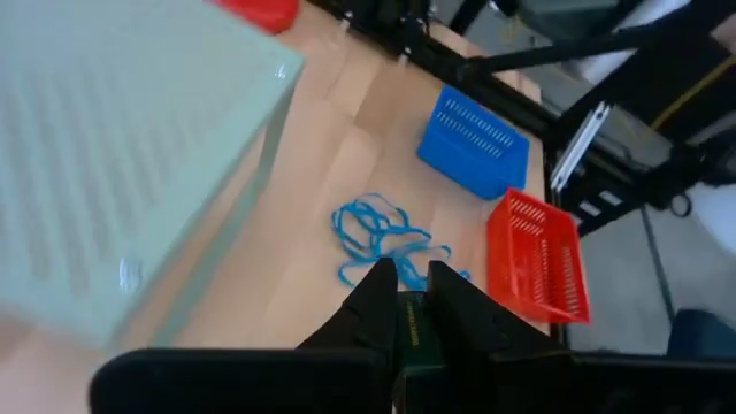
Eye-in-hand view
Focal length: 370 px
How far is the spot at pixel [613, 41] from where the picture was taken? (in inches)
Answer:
about 21.4 inches
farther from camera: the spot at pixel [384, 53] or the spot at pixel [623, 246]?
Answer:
the spot at pixel [623, 246]
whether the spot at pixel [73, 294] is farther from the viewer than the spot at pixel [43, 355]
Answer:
no
